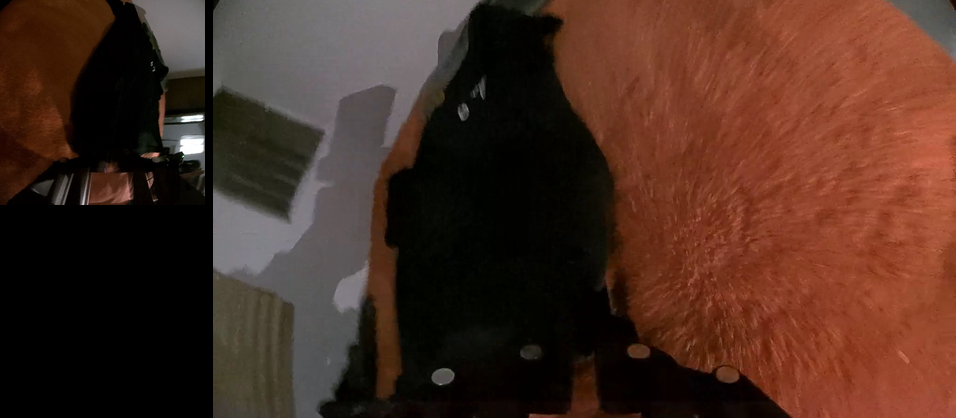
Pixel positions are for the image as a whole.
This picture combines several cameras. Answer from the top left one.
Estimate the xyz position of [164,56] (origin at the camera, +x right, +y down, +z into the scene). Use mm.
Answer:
(812, -639, 998)

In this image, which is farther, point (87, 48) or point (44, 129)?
point (87, 48)

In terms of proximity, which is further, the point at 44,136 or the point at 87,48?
the point at 87,48

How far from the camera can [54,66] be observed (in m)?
0.155

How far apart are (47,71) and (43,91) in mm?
36

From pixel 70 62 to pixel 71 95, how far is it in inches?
2.62

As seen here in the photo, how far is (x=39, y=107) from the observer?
132 mm

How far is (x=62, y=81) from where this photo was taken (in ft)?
0.541

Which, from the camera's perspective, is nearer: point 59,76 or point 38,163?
point 38,163

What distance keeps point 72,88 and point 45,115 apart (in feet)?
0.240

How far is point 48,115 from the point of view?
0.143 m

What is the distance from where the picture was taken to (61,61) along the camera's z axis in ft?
0.541

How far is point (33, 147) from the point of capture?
0.371 feet

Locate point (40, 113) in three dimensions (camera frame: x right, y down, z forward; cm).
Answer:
(-10.0, 1.7, 13.1)

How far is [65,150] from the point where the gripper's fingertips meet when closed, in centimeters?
9.6

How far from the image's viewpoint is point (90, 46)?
0.209 metres

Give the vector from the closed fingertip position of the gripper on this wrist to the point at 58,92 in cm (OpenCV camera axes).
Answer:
(-8.6, -5.7, 3.1)

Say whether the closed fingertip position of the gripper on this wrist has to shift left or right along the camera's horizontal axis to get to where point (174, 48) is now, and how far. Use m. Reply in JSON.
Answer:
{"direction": "right", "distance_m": 0.886}

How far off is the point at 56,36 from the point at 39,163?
0.240 meters

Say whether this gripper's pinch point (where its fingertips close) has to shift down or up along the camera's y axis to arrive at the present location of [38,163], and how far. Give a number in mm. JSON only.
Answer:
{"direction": "down", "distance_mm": 60}

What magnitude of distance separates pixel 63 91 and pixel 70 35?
0.436 feet

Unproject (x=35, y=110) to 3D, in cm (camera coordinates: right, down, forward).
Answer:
(-10.6, 1.1, 12.6)

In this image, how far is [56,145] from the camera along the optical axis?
14.3 centimetres

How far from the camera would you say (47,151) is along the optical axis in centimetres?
12.9

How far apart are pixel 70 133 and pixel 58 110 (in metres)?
0.047
